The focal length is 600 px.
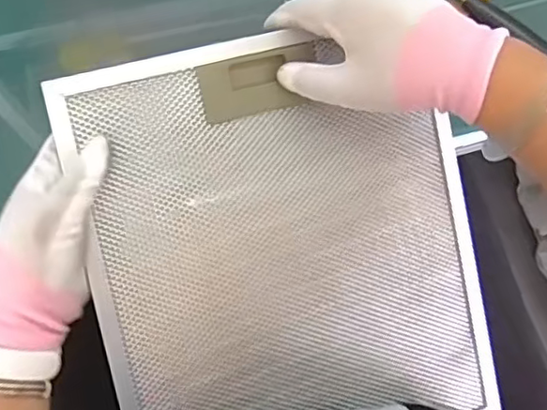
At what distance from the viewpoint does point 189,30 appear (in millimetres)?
1059

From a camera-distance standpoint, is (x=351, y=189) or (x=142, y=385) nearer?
(x=142, y=385)

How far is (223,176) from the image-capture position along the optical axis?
42.8 centimetres

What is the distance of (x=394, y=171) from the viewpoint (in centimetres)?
46.3

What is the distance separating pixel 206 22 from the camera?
104.8cm

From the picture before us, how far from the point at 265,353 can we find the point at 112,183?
0.183 metres

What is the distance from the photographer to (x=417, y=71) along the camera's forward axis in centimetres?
34.9

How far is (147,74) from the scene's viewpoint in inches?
14.75

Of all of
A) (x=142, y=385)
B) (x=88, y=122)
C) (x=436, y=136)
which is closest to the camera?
(x=88, y=122)

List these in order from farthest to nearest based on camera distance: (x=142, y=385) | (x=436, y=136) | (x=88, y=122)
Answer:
(x=436, y=136) → (x=142, y=385) → (x=88, y=122)

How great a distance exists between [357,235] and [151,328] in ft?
0.556

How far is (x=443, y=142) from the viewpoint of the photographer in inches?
18.12

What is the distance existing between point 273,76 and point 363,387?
260 millimetres

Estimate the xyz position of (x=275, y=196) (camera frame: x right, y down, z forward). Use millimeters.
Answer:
(1, -9, 454)

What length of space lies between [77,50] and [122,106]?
64.1cm

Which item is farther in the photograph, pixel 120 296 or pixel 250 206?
pixel 250 206

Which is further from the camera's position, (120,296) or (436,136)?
(436,136)

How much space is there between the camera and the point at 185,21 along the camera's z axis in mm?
1052

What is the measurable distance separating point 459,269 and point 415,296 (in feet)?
0.134

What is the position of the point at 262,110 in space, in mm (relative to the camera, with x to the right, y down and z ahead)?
(-8, -68, 413)

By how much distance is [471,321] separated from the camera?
49.5cm

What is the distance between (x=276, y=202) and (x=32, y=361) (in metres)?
0.192

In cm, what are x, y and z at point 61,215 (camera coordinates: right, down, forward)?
(-12.1, 0.4, 34.5)
